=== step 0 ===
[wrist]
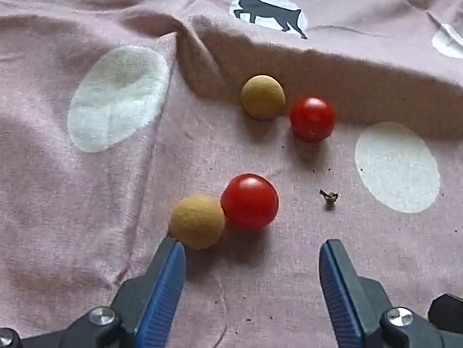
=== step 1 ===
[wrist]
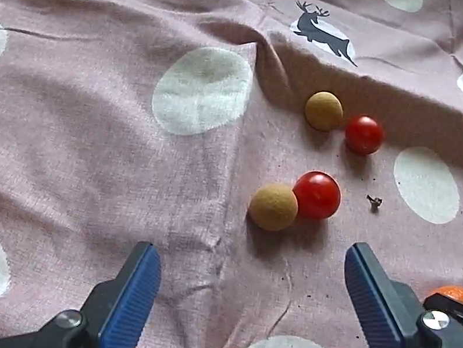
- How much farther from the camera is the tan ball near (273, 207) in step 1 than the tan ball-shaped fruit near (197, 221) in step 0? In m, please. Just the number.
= 0.027
